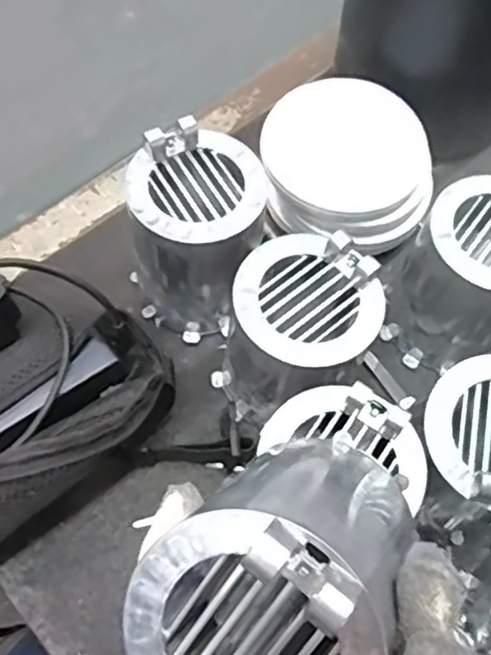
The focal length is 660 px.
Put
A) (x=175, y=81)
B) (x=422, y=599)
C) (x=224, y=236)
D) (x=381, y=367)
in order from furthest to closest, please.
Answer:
(x=175, y=81)
(x=381, y=367)
(x=224, y=236)
(x=422, y=599)

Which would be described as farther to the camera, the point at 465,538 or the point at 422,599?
the point at 465,538

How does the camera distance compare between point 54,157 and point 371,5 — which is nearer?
point 371,5

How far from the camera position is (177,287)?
1.439ft

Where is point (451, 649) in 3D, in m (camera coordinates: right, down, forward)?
(0.061, 0.096, 0.190)

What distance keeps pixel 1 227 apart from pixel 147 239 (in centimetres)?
18.7

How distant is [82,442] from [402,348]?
0.838 feet

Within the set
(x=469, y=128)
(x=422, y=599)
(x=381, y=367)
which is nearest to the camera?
(x=422, y=599)

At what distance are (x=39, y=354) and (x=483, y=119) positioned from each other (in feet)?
1.31

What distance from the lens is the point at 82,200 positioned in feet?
1.77

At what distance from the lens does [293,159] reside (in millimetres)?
496

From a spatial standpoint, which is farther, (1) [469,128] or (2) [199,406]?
(1) [469,128]

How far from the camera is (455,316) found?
0.44 m

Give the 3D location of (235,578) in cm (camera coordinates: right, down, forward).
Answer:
(-0.3, 8.1, 20.8)

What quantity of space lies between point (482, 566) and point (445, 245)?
212mm

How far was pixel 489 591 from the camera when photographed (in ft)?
1.33

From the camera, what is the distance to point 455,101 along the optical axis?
53.0 centimetres

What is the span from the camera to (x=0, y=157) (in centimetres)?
55.8

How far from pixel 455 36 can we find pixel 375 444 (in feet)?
1.04

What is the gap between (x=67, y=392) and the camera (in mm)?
405

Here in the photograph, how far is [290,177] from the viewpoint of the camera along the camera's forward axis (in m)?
0.49

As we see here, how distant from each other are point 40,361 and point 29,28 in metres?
0.40

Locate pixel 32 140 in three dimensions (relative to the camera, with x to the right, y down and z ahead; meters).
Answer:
(-0.181, -0.157, 0.569)
